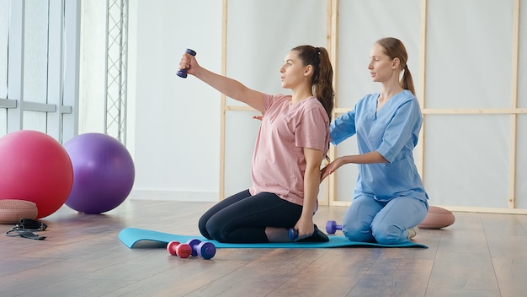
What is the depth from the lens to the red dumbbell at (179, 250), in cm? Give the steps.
Edges: (166, 247), (191, 252)
Physical size across the line of sight ~ 10.6 cm
Size in the image = sqrt((191 - 166)**2 + (252 - 247)**2) = 25 px
Focal length ~ 690 px
Distance from the camera = focal length * physical size / size in the image = 690 * 10.6 / 25 = 292.6 cm
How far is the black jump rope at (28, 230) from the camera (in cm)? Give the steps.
Edges: (5, 232), (46, 237)
Physical size across the line of sight ~ 22.1 cm
Size in the image = sqrt((46 - 5)**2 + (237 - 232)**2) = 41 px
Distance from the camera = focal length * physical size / size in the image = 690 * 22.1 / 41 = 371.9 cm
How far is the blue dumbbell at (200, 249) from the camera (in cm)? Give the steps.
Edges: (187, 244), (216, 250)
Physical size across the line of sight ~ 11.9 cm
Size in the image = sqrt((216 - 187)**2 + (250 - 244)**2) = 30 px
Distance from the camera = focal length * physical size / size in the image = 690 * 11.9 / 30 = 273.7 cm
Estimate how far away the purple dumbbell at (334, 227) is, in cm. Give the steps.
Edges: (325, 227), (342, 227)
Physical size across the line of sight ~ 9.6 cm
Size in the image = 342 - 325 = 17 px
Distance from the camera = focal length * physical size / size in the image = 690 * 9.6 / 17 = 389.6 cm
